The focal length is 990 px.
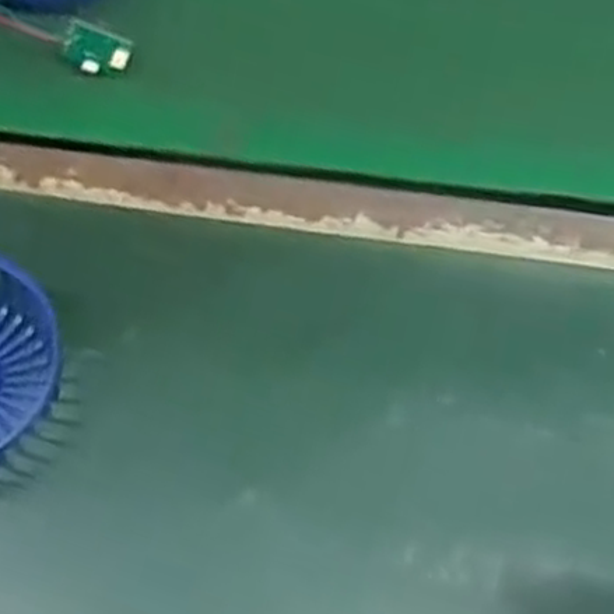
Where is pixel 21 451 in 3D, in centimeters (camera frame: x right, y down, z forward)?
(-11.0, 5.6, 37.1)

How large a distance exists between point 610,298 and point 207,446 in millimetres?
174

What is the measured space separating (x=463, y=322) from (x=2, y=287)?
188 millimetres

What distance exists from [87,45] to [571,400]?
10.30 inches

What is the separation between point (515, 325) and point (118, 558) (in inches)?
7.14

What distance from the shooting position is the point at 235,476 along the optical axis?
37.6 cm

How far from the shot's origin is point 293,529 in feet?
1.218

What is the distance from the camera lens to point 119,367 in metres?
0.382

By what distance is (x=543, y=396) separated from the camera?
0.396 meters

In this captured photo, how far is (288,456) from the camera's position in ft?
1.248

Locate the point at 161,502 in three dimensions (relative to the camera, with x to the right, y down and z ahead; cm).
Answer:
(-5.5, 7.4, 37.1)

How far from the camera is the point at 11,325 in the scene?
1.271 feet

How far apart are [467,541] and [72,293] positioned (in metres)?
0.178

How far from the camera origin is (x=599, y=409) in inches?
15.53

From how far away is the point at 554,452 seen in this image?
387mm

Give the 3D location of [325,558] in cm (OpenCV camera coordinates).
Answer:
(0.6, 9.2, 36.8)

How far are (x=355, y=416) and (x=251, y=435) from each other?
41 mm

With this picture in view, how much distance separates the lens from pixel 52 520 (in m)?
0.365
